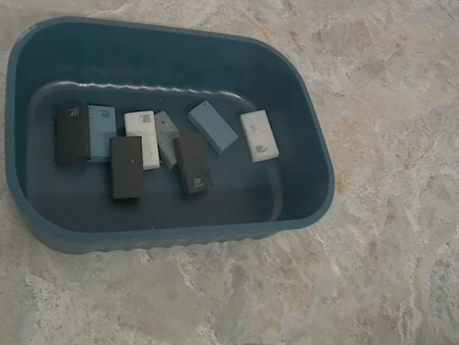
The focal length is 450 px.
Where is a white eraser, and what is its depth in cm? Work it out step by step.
Position in the image: (257, 130)
Endpoints: (251, 112), (266, 160)
Size in pixels = √((266 − 251)² + (160 − 112)²) = 50 px
True size ≈ 4.5 cm
Depth = focal length × true size / size in pixels = 450 × 4.5 / 50 = 40.5 cm
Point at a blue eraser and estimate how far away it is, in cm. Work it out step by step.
Position in the image: (204, 119)
Endpoints: (195, 107), (229, 145)
Size in pixels = √((229 − 195)² + (145 − 107)²) = 51 px
True size ≈ 4.5 cm
Depth = focal length × true size / size in pixels = 450 × 4.5 / 51 = 39.7 cm
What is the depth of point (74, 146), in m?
0.339
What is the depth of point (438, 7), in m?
0.692
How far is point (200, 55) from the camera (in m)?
0.396
